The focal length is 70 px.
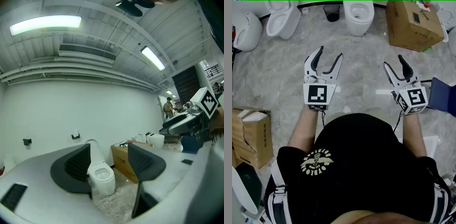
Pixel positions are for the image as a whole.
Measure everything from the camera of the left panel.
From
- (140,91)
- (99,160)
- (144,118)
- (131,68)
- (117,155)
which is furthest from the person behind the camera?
(140,91)

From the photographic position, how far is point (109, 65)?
1.54 m

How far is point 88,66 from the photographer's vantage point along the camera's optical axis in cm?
132.4

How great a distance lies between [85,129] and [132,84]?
243.8 cm

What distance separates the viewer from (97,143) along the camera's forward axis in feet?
4.37

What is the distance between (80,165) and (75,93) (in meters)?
1.81

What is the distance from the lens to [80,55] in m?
1.11

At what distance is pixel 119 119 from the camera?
2003 mm

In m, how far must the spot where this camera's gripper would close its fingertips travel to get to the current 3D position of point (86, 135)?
1.55

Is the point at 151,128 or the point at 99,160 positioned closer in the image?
the point at 99,160

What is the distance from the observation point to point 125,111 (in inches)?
86.77

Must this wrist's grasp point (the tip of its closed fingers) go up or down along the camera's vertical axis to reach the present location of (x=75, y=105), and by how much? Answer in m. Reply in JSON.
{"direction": "up", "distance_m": 0.209}

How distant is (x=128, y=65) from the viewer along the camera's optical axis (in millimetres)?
1994

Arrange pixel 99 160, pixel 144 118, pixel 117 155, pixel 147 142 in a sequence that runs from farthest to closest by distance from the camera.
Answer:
1. pixel 144 118
2. pixel 147 142
3. pixel 117 155
4. pixel 99 160

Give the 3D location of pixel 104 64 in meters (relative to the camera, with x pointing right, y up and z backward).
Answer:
(-0.179, 1.219, -1.477)

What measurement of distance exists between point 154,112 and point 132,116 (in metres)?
1.97

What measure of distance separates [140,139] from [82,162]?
2.26 metres

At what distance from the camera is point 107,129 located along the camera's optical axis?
1.74m

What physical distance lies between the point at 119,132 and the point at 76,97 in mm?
1527

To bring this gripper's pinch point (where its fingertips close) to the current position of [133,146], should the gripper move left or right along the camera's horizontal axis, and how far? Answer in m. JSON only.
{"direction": "right", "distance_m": 0.024}

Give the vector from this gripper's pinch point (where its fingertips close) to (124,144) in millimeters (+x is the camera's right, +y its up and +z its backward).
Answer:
(309, -782, -1495)

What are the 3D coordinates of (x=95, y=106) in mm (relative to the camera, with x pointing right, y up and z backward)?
(-429, 159, -1740)

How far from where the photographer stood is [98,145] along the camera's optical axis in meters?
1.32

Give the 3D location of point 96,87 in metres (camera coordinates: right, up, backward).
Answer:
(-0.465, 0.746, -1.889)

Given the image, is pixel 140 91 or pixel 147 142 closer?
pixel 147 142

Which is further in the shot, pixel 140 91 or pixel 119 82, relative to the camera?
pixel 140 91

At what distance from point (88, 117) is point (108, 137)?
758 mm
